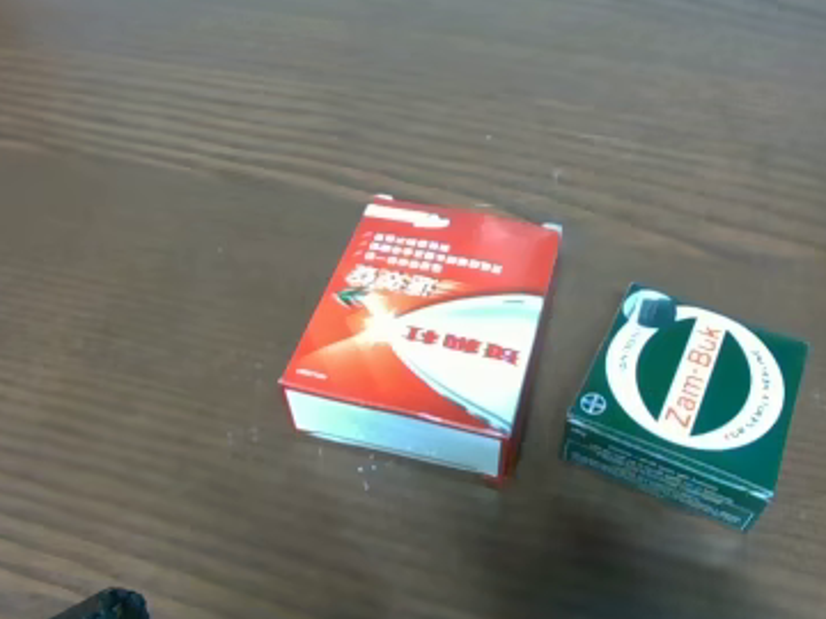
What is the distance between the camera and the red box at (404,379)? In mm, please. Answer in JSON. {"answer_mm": 223}
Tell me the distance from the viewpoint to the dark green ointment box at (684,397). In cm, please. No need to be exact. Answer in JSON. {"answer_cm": 23}
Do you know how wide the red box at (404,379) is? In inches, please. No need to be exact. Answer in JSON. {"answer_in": 3}
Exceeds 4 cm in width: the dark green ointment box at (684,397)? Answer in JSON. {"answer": true}
